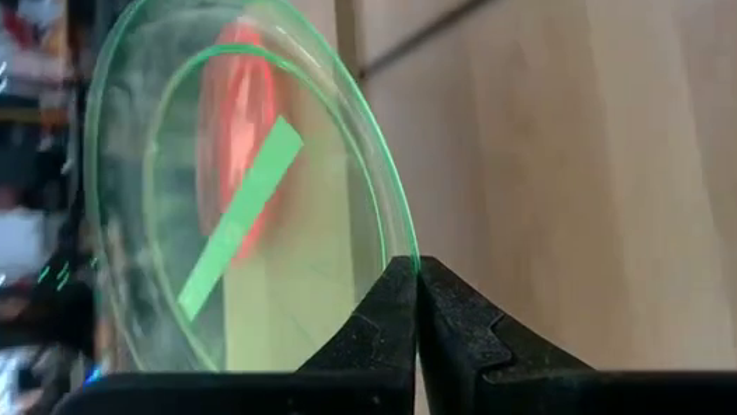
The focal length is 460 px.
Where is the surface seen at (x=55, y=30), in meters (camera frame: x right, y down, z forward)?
(-2.310, -1.308, 3.352)

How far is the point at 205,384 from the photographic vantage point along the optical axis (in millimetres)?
35

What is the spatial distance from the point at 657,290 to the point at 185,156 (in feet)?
0.808

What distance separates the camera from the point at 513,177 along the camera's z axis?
319 millimetres

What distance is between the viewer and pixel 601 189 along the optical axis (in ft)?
0.869

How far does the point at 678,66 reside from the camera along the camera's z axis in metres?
0.228

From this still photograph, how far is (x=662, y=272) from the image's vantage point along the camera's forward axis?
0.780 ft

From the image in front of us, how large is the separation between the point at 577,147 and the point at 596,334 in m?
0.114

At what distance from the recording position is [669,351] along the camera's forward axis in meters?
0.236

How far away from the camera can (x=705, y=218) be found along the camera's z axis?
8.68 inches

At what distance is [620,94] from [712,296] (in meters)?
0.117

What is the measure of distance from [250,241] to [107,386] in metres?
0.141

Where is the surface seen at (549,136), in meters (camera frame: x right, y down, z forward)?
(0.119, -0.046, 0.293)

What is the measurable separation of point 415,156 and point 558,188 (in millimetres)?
148

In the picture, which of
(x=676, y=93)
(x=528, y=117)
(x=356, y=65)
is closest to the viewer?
(x=676, y=93)

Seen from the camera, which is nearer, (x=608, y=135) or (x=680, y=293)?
(x=680, y=293)

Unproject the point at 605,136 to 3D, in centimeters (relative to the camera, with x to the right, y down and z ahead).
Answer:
(14.0, -4.2, 26.2)

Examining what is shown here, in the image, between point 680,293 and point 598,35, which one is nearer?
point 680,293

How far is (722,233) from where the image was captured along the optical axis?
214 mm

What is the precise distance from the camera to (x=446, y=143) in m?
0.375

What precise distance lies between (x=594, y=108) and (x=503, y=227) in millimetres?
102

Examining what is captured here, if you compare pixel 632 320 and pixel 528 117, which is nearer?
pixel 632 320

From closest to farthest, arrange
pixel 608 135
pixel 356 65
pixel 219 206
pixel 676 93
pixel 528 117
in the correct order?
pixel 219 206
pixel 676 93
pixel 608 135
pixel 528 117
pixel 356 65
